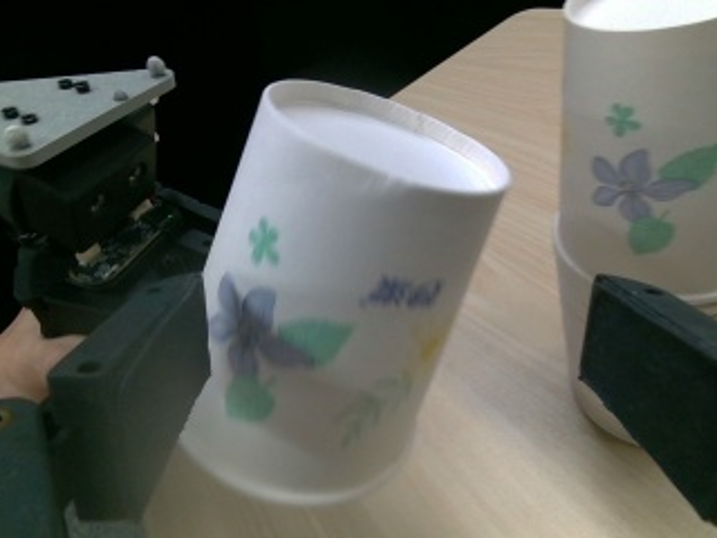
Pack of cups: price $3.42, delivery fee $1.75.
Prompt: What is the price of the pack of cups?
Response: $3.42

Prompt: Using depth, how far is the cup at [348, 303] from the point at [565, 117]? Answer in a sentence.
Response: A string stretched from the cup at [348, 303] to the point at [565, 117] would measure 8.7 centimeters.

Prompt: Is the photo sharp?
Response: No, the image looks somewhat soft and blurry.

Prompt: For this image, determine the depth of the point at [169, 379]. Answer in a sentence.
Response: From the lens, the point at [169, 379] is about 7.8 centimeters away.

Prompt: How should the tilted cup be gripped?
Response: Gently, to avoid crushing it

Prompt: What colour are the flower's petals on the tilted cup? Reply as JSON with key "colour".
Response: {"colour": "purple"}

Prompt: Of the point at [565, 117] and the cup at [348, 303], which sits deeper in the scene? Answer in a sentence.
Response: Comparing the cup at [348, 303] and the point at [565, 117], the more distant object is the point at [565, 117].

